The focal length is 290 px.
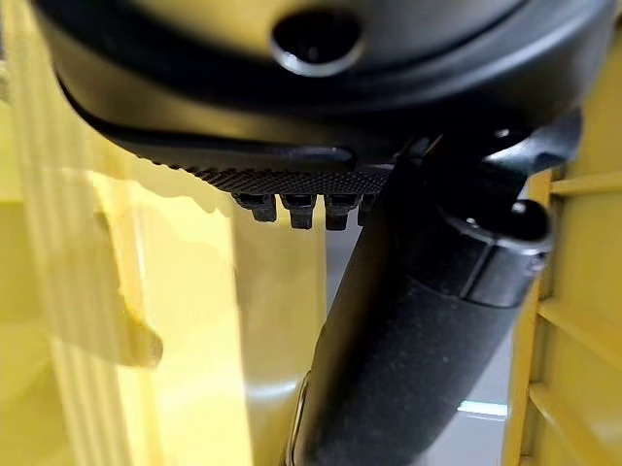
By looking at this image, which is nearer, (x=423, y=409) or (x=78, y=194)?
(x=423, y=409)

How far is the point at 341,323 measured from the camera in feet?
0.267

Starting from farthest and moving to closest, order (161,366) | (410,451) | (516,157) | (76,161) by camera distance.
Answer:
(161,366), (76,161), (410,451), (516,157)

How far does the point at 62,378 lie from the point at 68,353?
13 mm

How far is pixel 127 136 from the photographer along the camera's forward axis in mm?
61

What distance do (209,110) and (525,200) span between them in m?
0.066

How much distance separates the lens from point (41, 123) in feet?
0.417

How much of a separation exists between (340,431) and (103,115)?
0.095 meters

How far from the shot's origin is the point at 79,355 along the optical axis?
0.151 metres

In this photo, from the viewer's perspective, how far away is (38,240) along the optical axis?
0.460 feet

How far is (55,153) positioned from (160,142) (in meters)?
0.112

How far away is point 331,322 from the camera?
8.7 cm

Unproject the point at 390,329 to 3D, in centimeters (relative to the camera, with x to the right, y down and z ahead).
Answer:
(1.5, 2.0, 7.1)

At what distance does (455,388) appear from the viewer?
7.3 cm

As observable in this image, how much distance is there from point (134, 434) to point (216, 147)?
0.199 m

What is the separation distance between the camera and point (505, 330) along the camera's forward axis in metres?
0.068

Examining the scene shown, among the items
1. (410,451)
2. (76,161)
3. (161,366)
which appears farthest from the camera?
(161,366)

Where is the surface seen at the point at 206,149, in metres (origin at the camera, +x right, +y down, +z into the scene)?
(-0.026, -0.021, 0.063)

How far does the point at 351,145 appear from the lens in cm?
6.3

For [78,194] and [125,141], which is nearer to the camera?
[125,141]

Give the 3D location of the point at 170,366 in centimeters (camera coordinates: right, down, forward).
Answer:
(-10.4, 8.0, 19.7)

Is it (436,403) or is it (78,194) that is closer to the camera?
(436,403)
